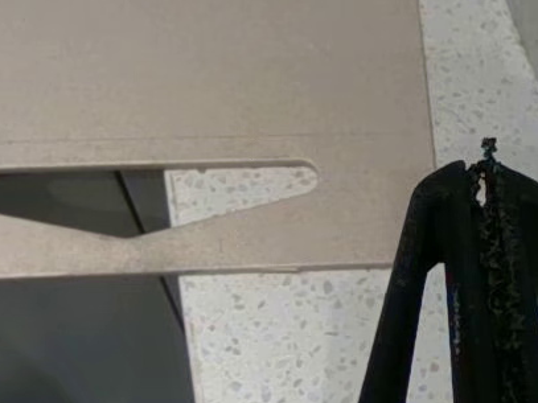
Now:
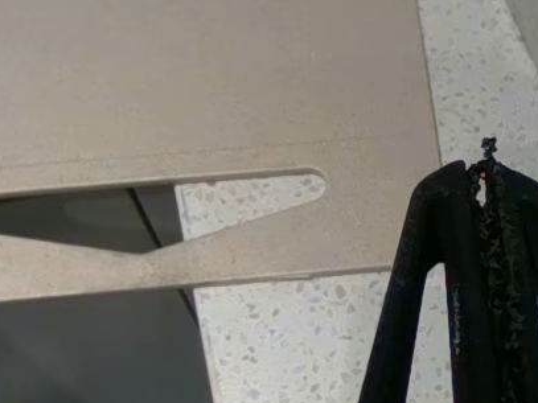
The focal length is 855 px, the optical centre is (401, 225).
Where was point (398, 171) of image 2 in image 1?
[392, 168]
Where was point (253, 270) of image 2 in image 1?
[240, 260]
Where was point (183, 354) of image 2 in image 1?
[158, 341]
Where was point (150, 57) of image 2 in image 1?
[144, 39]
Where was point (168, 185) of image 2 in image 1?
[157, 170]
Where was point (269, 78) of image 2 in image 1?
[264, 67]
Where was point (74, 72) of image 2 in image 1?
[67, 49]
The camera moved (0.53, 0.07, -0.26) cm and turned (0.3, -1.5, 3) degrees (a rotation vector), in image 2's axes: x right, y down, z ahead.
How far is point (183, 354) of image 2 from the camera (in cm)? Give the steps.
In image 1: (158, 341)
Lens distortion: small
Corrected for the turn = (158, 341) rotated by (-0.3, 1.5, -3) degrees = (188, 357)
Parallax in x = 188 − 183 = 5 px, too small to triangulate
Estimated depth ≈ 65.3 cm
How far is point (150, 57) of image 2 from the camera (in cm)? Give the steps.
In image 1: (144, 39)
Lens distortion: small
Corrected for the turn = (144, 39) rotated by (-0.3, 1.5, -3) degrees = (159, 58)
Parallax in x = 159 − 150 = 9 px, too small to triangulate
Estimated depth ≈ 38.2 cm
